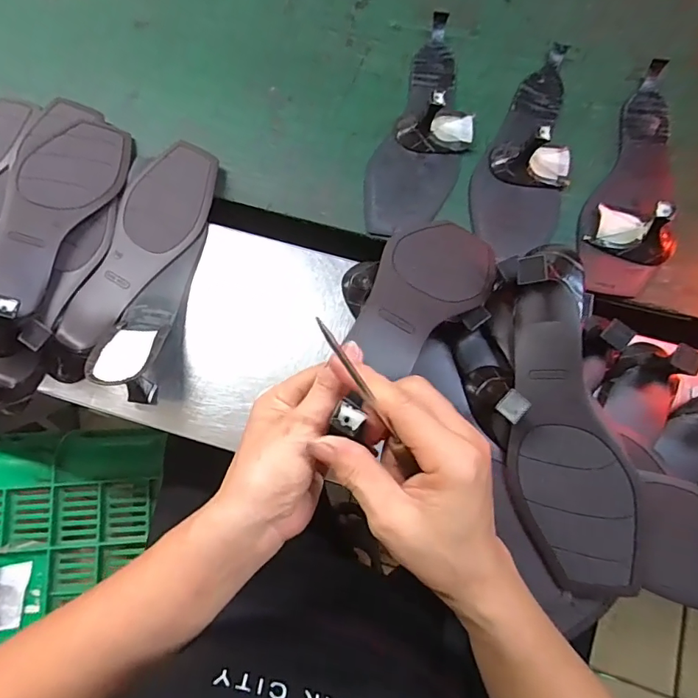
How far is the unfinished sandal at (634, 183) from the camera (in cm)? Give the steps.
Edges: (651, 62), (649, 280)
Actual size ≈ 20.8 cm
Apparent size = sqrt((651 - 649)^2 + (280 - 62)^2) = 218 px
Focal length ≈ 470 px
Depth = focal length * actual size / apparent size = 470 * 20.8 / 218 = 44.8 cm
